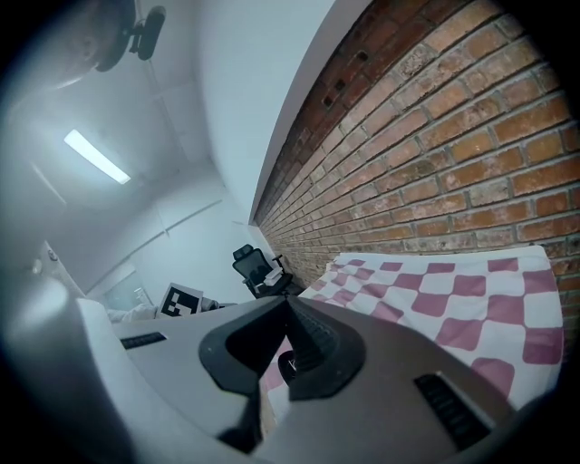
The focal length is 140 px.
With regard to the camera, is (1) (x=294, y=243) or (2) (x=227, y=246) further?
(2) (x=227, y=246)

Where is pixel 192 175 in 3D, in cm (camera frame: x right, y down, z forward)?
(-198.6, -112.4, 231.7)

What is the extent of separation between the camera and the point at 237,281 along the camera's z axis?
241.9cm

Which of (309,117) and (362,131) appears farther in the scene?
(309,117)

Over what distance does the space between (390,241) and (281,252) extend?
1.687 meters

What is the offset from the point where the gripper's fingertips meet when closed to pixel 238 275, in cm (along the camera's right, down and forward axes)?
(-97.9, 80.4, 233.3)

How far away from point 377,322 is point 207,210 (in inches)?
112.86

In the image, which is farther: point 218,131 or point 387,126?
point 218,131

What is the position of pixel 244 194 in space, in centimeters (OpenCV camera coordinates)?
(-52.9, -41.5, 148.5)

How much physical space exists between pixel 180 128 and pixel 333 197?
2.441 meters

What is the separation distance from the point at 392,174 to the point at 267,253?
2.426 m

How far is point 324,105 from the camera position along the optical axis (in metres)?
0.383

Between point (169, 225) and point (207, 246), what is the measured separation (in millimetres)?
899

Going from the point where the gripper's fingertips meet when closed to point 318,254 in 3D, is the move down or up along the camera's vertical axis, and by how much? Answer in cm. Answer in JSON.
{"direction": "down", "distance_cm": 12.8}

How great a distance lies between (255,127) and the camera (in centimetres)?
57.3

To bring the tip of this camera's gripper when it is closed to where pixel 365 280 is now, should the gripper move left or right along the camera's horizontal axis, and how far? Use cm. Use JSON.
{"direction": "right", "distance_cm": 27.8}

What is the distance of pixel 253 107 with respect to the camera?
48.9cm

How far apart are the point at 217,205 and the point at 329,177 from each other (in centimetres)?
246.3

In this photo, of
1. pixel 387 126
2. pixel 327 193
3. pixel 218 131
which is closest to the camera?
pixel 387 126

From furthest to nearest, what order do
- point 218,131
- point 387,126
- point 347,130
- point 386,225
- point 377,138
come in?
point 218,131 → point 386,225 → point 347,130 → point 377,138 → point 387,126

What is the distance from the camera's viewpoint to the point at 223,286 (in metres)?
2.321

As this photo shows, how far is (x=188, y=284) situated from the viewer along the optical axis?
2.121 meters

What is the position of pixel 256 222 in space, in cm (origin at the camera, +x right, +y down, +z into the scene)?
(-64.4, -15.5, 249.0)

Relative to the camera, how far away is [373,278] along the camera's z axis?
0.428 metres

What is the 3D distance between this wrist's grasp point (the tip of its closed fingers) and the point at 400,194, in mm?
460

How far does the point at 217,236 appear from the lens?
2.396m

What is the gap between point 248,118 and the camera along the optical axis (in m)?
0.570
